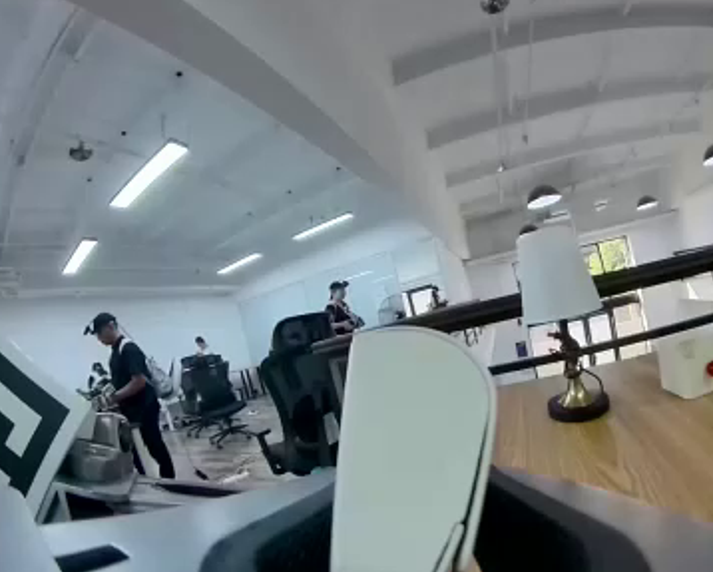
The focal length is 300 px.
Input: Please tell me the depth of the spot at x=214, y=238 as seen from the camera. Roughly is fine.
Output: ~6.1m
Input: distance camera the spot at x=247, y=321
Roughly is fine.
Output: ~6.7m
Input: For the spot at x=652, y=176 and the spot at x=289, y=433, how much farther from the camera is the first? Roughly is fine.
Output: ~2.7m
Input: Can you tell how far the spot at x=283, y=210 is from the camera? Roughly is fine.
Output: ~5.6m
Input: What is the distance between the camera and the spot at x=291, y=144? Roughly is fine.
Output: ~4.0m
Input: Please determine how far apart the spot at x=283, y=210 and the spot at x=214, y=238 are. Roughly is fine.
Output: ~1.7m
